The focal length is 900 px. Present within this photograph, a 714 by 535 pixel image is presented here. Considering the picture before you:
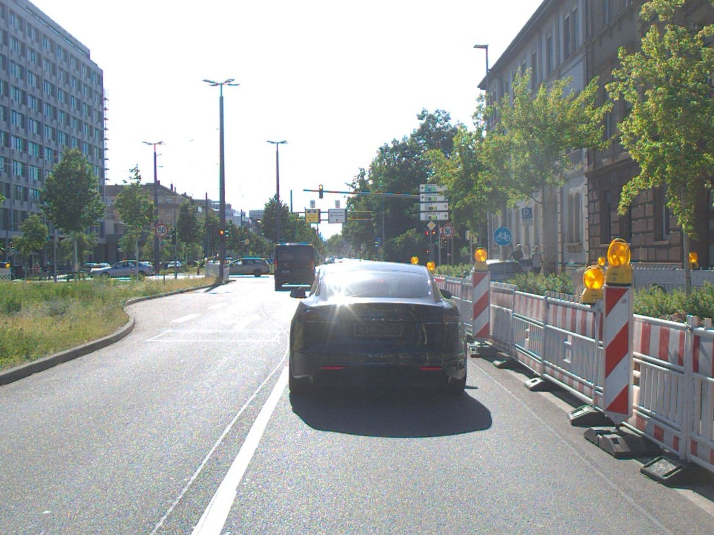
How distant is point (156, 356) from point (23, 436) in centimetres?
593

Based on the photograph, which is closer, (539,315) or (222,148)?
(539,315)

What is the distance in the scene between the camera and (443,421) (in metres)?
8.42

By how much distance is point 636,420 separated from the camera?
24.4 ft

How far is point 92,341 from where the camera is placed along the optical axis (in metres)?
14.4

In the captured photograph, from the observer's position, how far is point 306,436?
7.66 m

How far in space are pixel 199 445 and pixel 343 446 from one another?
117cm

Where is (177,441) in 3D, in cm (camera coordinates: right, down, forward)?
(-148, 137, 744)

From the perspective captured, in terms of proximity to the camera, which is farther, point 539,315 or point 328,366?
point 539,315

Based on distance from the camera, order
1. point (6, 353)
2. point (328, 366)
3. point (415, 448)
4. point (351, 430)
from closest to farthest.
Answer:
point (415, 448) < point (351, 430) < point (328, 366) < point (6, 353)

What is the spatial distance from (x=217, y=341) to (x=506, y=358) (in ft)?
19.0

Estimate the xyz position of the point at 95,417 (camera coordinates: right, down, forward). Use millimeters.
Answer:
(-2450, 1346, 8522)

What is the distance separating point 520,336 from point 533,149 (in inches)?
580

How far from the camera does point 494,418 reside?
8.55m

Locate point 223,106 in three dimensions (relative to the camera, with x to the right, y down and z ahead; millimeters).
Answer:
(-8610, -9880, 57899)

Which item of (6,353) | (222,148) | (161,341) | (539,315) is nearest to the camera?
(539,315)

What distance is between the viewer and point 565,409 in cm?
914

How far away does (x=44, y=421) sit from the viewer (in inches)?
331

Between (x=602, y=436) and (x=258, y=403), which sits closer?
(x=602, y=436)

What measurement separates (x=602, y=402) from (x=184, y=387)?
4919 mm

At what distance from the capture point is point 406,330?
907 cm

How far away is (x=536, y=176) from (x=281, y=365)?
1614 centimetres

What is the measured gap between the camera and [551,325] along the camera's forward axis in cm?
1055
